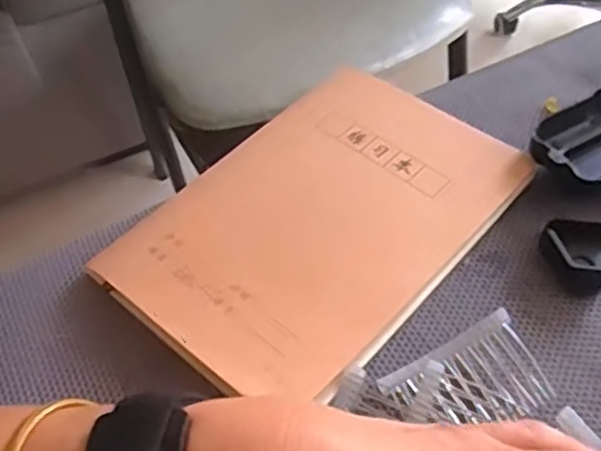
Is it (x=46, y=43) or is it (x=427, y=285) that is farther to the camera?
(x=46, y=43)

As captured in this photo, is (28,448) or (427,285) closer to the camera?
(28,448)

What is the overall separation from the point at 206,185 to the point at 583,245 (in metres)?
0.199

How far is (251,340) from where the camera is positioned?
314mm

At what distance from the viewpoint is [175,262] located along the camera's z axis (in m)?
0.346

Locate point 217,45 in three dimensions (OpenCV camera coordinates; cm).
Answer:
(-11.8, -25.7, 100.7)

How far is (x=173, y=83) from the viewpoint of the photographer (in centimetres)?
95.9

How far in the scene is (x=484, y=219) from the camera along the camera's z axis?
0.358m

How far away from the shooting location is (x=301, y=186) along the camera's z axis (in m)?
0.378

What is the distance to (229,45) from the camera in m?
1.003

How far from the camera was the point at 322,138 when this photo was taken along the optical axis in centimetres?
40.1

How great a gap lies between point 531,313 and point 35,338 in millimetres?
248

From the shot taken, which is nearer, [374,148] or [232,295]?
[232,295]

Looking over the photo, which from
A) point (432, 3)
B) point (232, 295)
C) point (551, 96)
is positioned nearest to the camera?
point (232, 295)

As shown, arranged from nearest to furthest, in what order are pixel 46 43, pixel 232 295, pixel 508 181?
pixel 232 295, pixel 508 181, pixel 46 43

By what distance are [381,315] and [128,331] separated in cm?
13.7

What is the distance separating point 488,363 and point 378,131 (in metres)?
0.149

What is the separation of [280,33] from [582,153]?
0.696 m

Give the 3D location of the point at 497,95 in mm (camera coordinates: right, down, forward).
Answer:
(124, -82, 441)

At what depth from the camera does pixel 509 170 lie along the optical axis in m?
0.374

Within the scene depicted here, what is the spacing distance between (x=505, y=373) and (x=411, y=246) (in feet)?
0.248

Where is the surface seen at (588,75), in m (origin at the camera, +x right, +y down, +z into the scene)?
(0.179, -0.093, 0.436)

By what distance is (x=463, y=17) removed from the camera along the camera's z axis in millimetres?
998
